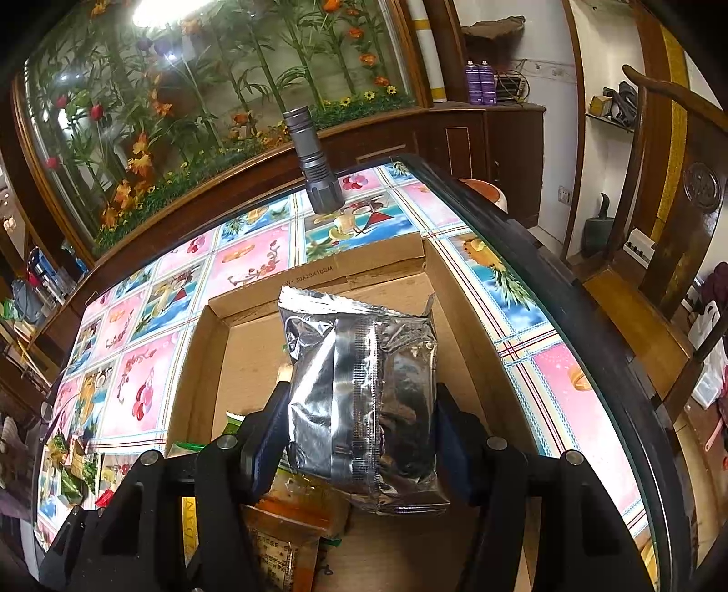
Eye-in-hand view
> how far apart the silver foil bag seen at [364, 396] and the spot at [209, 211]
About 123.4 cm
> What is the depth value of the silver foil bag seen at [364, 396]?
About 9.0 cm
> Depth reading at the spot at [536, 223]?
About 135.3 cm
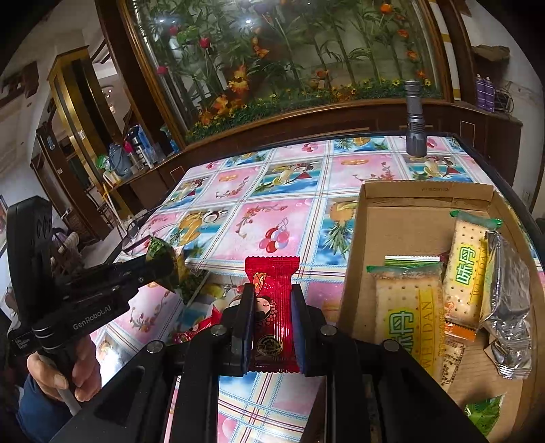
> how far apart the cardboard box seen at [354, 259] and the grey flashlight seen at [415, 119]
About 32.5 cm
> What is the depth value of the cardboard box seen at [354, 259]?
About 17.8 cm
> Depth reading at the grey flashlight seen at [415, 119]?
About 27.7 cm
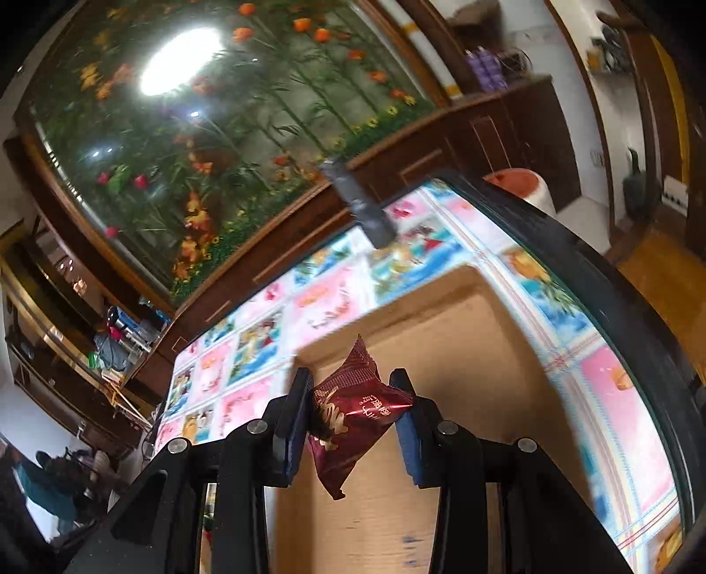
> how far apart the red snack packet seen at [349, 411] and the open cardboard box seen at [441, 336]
About 16.8 cm
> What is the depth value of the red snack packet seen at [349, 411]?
About 9.2 cm
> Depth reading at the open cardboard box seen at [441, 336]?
About 23.7 cm
